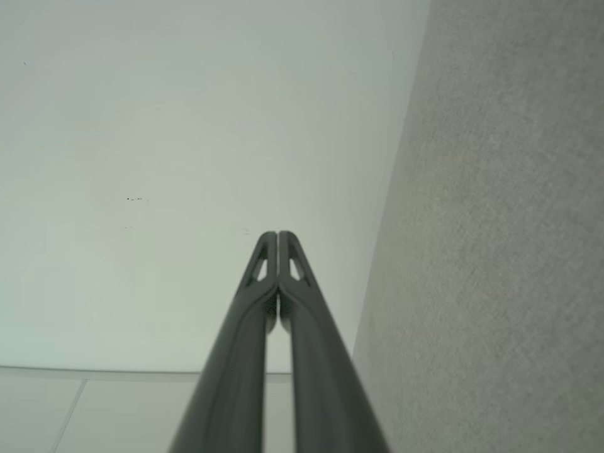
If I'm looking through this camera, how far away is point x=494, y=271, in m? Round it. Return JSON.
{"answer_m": 0.20}
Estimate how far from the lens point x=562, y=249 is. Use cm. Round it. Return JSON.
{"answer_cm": 16}
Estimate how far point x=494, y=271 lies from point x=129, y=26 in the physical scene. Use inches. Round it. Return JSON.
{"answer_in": 20}
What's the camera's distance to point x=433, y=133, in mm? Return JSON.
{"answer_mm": 266}
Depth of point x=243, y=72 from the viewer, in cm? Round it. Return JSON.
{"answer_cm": 44}
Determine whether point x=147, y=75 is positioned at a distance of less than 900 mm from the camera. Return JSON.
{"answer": true}
